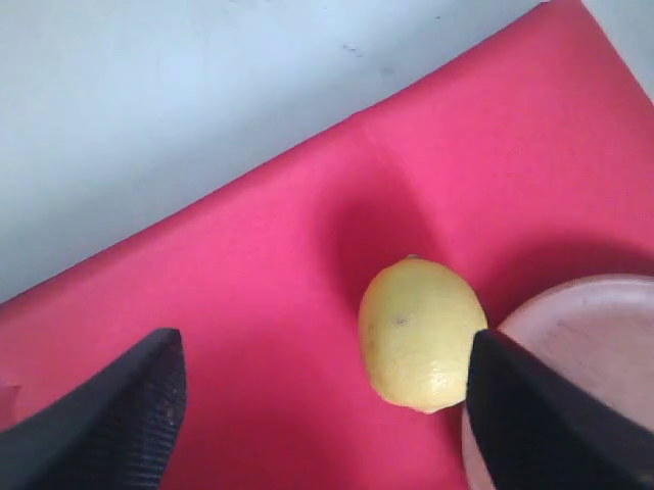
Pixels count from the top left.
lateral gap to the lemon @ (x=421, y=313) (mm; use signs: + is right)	+39
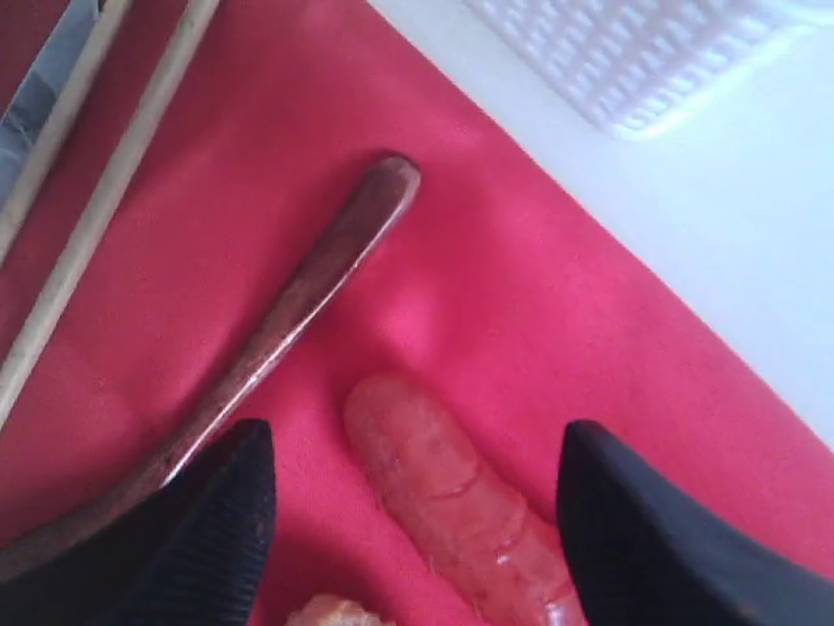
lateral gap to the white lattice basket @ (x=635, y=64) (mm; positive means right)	+51
